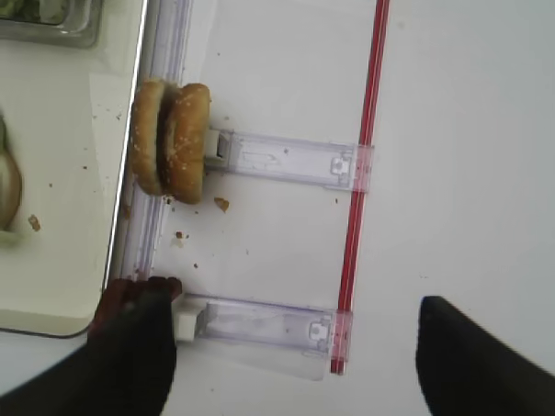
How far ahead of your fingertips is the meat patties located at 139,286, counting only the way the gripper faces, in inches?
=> 7.0 in
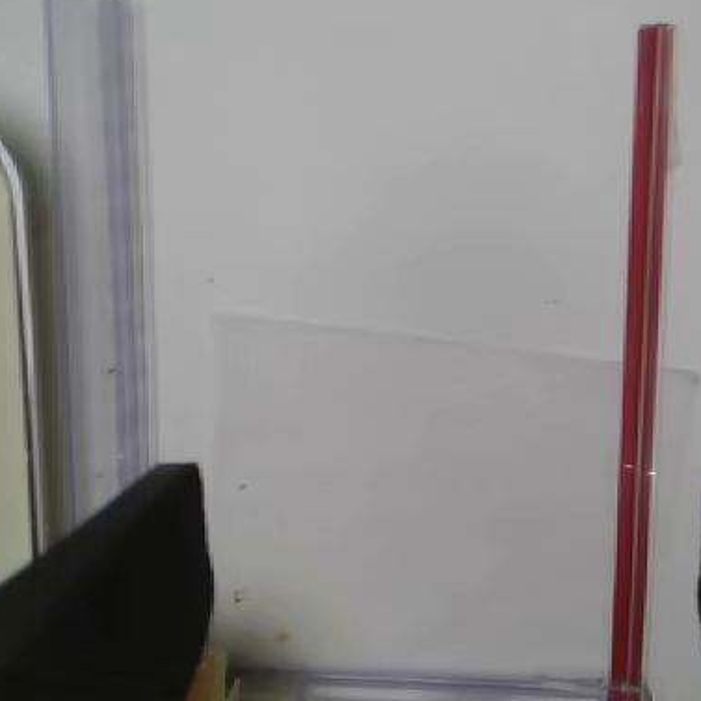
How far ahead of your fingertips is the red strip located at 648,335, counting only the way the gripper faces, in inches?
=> 6.5 in
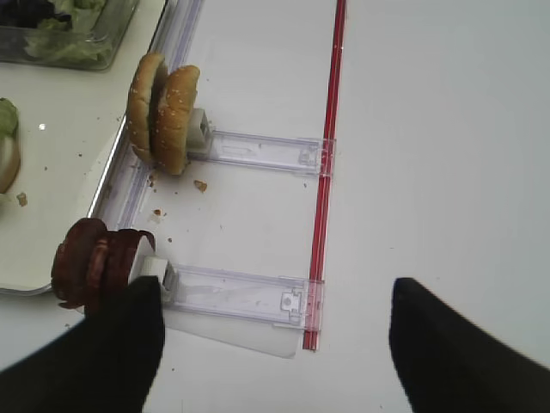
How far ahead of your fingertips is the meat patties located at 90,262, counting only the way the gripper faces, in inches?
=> 5.5 in
